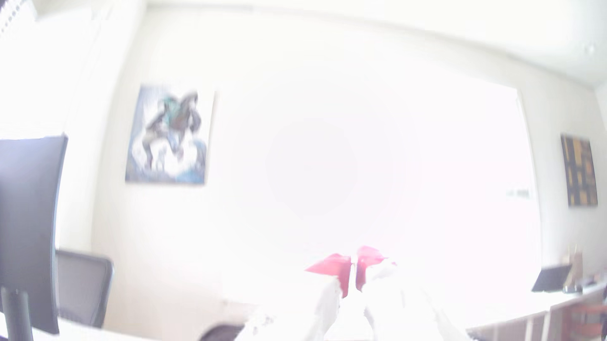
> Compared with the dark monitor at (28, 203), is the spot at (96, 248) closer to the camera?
No
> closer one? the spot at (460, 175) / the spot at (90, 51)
The spot at (90, 51)
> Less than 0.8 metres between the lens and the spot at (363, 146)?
No
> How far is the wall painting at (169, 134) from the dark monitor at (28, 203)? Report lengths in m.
Roughly 1.05 metres
